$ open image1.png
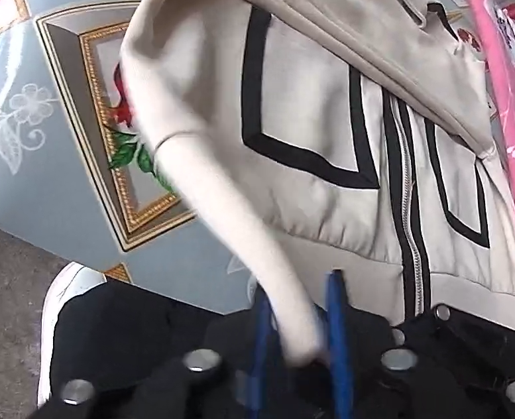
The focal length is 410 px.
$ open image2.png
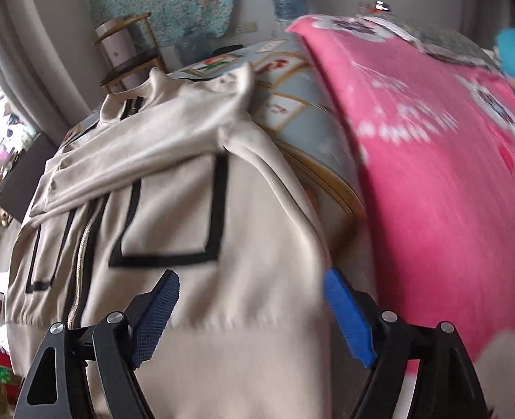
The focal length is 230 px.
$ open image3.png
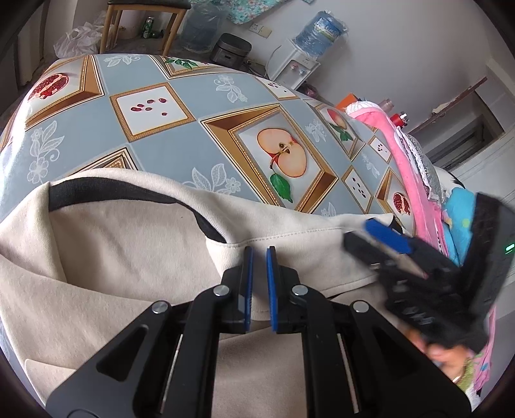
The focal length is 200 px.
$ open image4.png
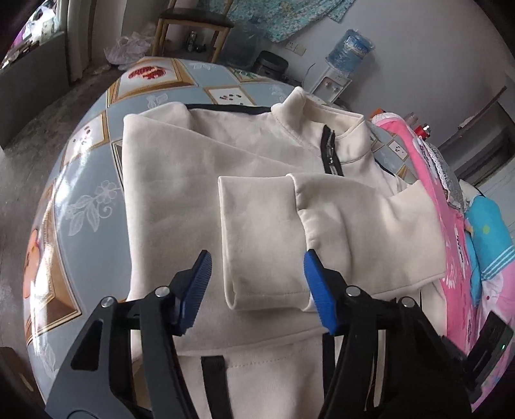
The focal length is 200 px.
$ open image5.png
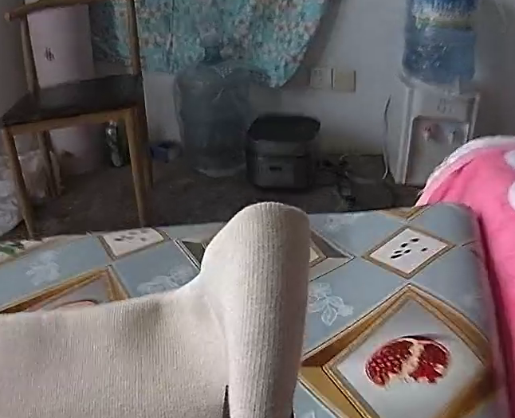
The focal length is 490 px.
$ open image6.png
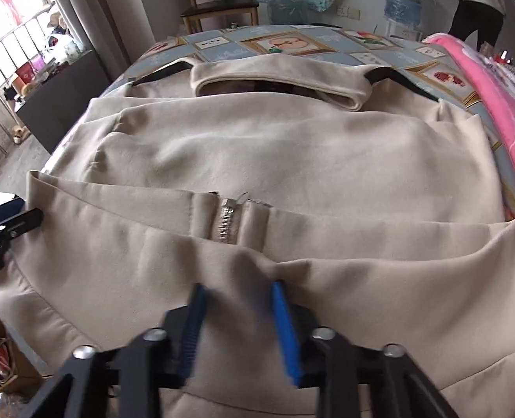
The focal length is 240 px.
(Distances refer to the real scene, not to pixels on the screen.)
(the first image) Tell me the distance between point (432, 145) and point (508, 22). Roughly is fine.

I get 87 cm.

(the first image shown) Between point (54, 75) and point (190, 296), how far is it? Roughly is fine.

I get 13 cm.

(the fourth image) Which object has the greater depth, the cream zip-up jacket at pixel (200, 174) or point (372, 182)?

point (372, 182)

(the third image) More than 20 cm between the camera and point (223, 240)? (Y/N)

N

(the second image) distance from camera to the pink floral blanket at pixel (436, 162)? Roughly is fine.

Its depth is about 16 cm.

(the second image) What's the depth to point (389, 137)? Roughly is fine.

It's about 20 cm away.

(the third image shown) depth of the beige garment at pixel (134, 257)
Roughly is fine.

It's roughly 10 cm from the lens.

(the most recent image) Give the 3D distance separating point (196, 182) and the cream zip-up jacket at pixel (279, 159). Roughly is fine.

Roughly 6 cm in a straight line.

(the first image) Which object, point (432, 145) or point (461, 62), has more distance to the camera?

Point (461, 62) is more distant.

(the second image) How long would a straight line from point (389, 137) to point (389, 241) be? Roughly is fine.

~11 cm

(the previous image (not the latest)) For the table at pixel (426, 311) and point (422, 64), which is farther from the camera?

Probably point (422, 64).

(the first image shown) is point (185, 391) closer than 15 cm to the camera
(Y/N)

Y

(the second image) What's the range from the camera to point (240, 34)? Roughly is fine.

The camera is 142 cm from point (240, 34).

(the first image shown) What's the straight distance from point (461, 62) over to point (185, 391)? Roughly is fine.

I get 64 cm.

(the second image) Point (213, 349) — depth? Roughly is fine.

The depth is 13 cm.

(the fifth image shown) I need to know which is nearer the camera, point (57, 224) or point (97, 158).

The nearer one is point (57, 224).

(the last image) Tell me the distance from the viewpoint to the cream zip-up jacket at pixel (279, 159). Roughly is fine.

17 cm, roughly.

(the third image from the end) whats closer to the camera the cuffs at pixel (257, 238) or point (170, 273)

Point (170, 273) is closer.

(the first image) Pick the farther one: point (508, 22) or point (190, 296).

Probably point (508, 22).

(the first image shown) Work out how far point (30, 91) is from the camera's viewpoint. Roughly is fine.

Depth: 17 cm.

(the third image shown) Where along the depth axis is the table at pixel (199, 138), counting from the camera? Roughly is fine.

Roughly 16 cm from the viewpoint.

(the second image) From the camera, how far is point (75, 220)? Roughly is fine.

It's about 23 cm away.

